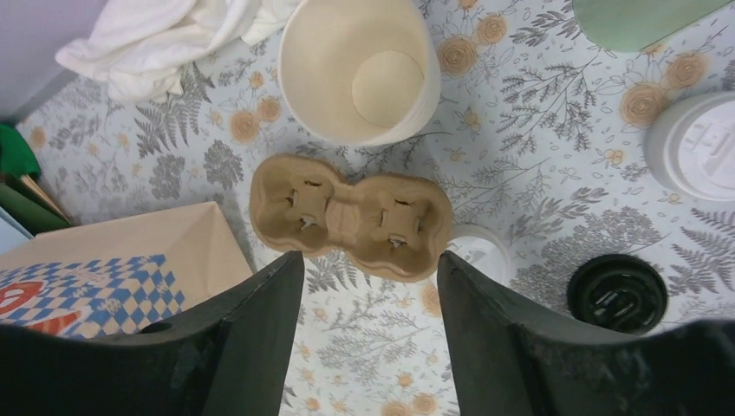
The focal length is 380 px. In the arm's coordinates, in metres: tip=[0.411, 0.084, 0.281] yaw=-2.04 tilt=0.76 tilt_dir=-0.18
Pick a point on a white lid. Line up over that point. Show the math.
White lid: pixel (705, 155)
Spot straight below the gripper: (433, 196)
Offset right in the picture: about 0.220 m
Offset up in the picture: about 0.037 m
Picture right, in the arm's axes = (cos(yaw), sin(yaw)) = (cos(-2.04), sin(-2.04)) = (-0.452, -0.892)
Picture up, in the arm's axes = (-sin(yaw), cos(yaw)) = (0.892, -0.452)
Move = offset right * picture right + offset up * picture up = 0.220 * (-0.452, -0.892) + 0.037 * (0.892, -0.452) = (-0.066, -0.213) m
Target = tip + move = (0.411, 0.084) + (-0.066, -0.213) = (0.345, -0.129) m
Length of the move = sqrt((-0.066)^2 + (-0.213)^2) = 0.223 m
Lined up before the move (within 0.02 m)? 0.223 >= 0.02, so no
